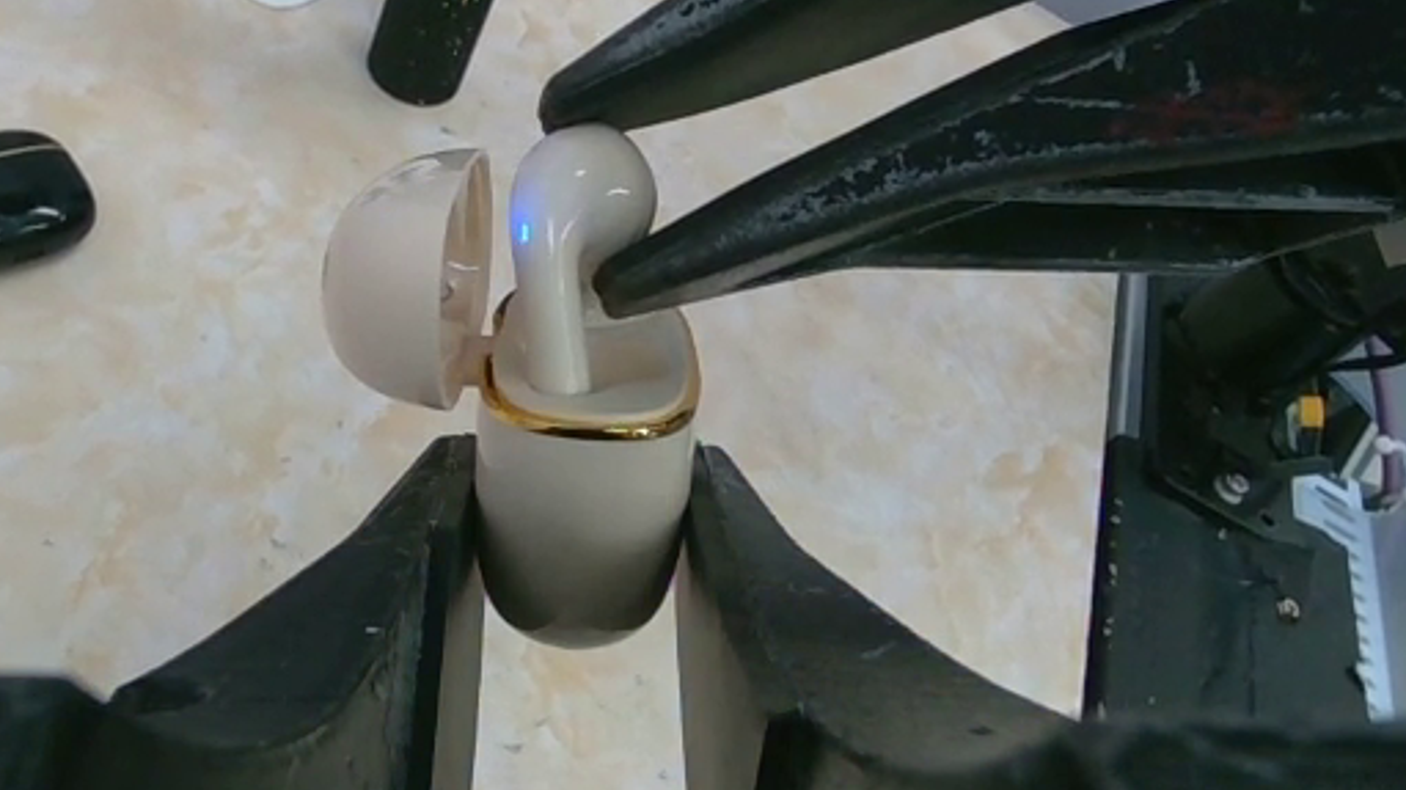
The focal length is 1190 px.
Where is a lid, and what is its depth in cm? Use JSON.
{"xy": [405, 265], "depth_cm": 11.1}
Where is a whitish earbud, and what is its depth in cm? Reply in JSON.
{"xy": [584, 177], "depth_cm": 11.5}
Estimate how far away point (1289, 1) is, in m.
0.086
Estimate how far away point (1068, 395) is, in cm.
51.5
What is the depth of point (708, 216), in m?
0.113
